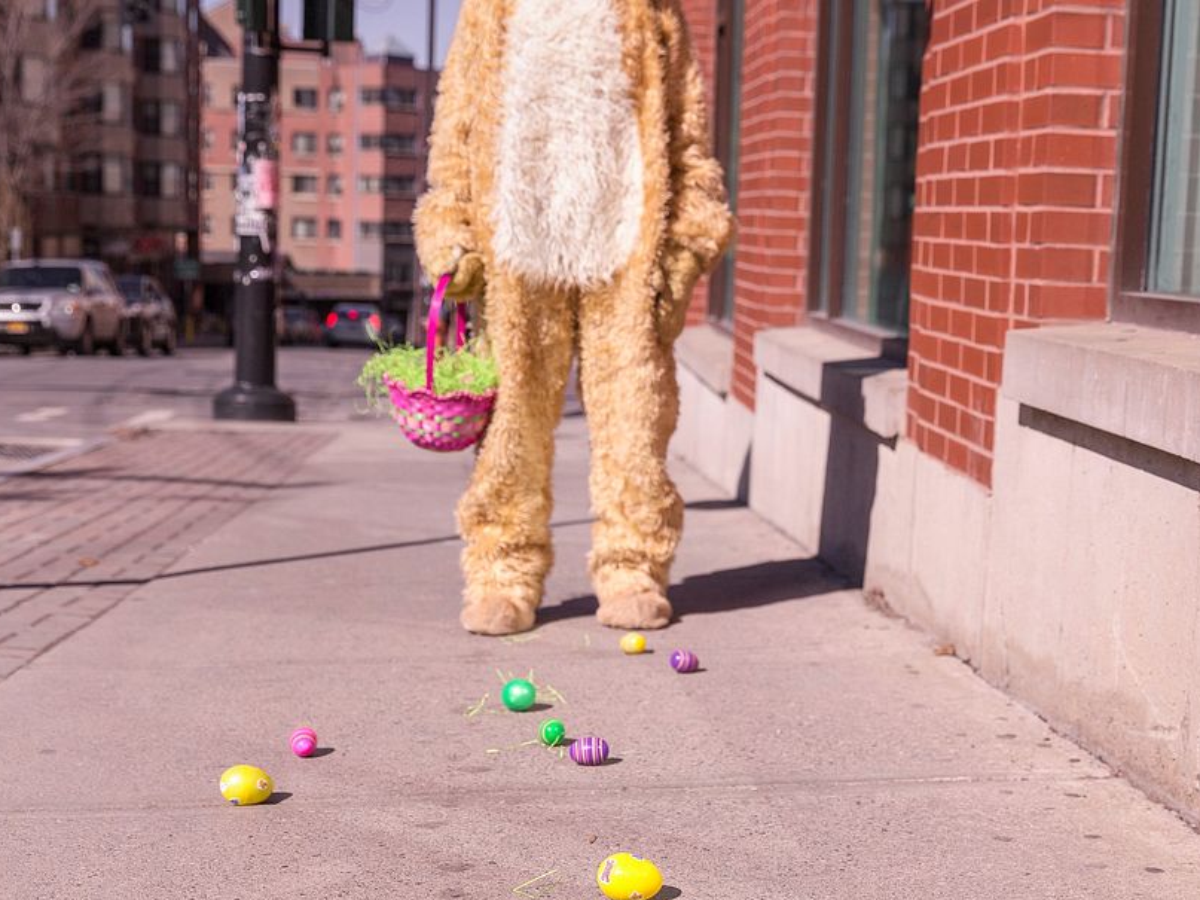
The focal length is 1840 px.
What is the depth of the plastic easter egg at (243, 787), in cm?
401.2
